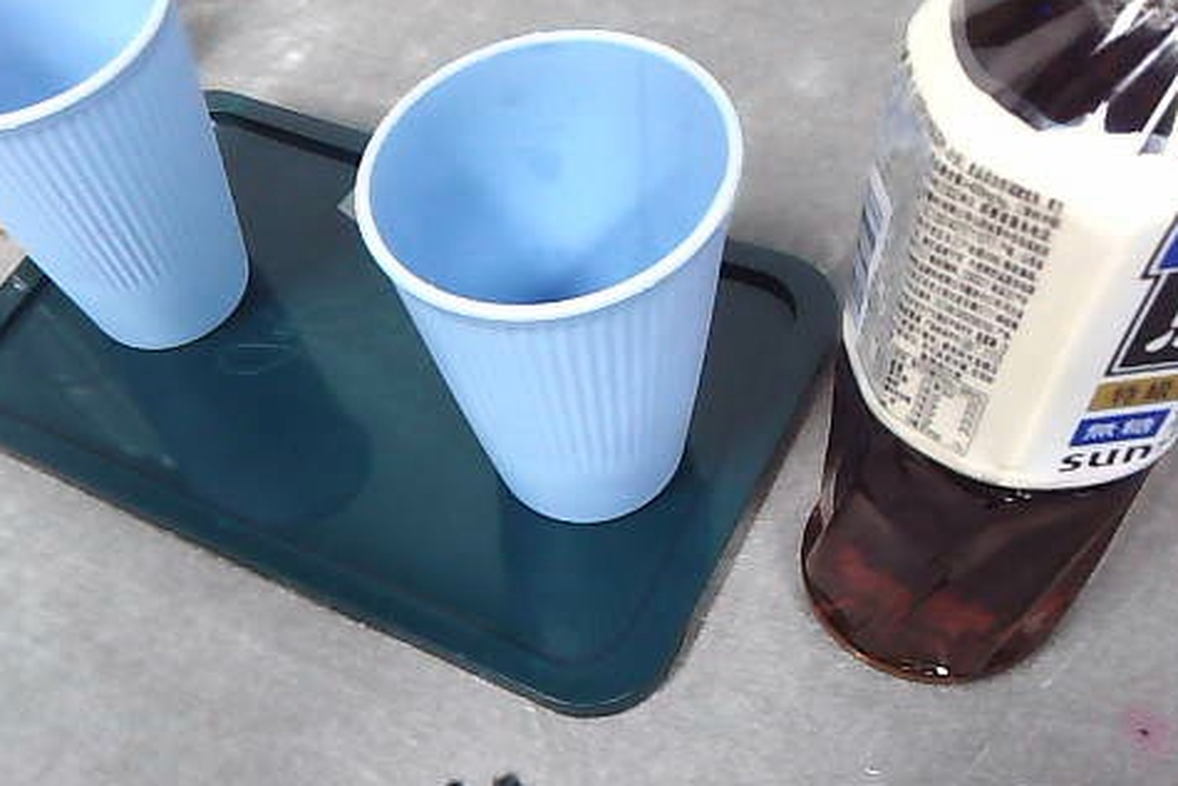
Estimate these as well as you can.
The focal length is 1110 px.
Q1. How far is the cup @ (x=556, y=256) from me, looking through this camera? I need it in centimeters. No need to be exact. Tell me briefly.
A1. The cup @ (x=556, y=256) lies at roughly 30 cm from the camera.

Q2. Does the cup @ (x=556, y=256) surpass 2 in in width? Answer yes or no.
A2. Yes

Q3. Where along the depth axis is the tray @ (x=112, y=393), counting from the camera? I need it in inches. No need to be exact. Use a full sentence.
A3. The camera sees the tray @ (x=112, y=393) at a depth of 14 in.

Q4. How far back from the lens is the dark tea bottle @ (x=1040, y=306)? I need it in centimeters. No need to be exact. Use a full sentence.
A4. From where the picture was taken, the dark tea bottle @ (x=1040, y=306) is about 16 cm away.

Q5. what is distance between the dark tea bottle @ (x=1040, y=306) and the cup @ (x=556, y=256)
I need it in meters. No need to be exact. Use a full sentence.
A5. The actual distance between the dark tea bottle @ (x=1040, y=306) and the cup @ (x=556, y=256) is close to 0.16 m.

